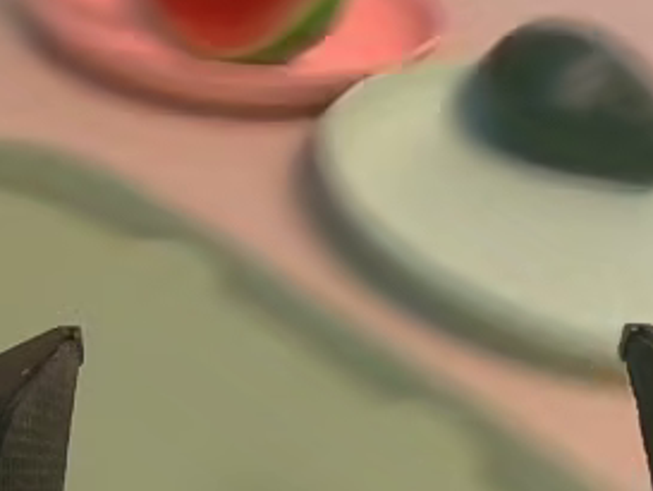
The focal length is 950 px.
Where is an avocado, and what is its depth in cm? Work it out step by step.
Location: (570, 101)
Edges: (574, 174), (609, 34)
Apparent span = √((609 − 574)² + (174 − 34)²) = 144 px
True span ≈ 5.2 cm
Depth = focal length × true span / apparent span = 950 × 5.2 / 144 = 34.3 cm
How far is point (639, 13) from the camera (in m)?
0.514
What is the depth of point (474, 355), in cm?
28.0
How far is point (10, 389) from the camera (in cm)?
10.4
